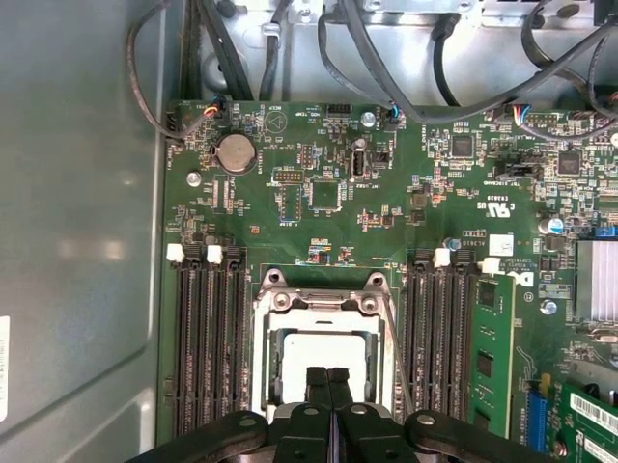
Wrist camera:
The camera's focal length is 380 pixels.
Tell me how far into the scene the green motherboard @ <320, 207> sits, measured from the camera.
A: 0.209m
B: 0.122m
A
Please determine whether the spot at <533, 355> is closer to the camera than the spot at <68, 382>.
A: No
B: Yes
A
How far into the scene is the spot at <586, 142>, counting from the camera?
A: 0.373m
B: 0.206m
B
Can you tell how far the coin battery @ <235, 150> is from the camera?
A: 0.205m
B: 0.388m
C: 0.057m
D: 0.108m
A
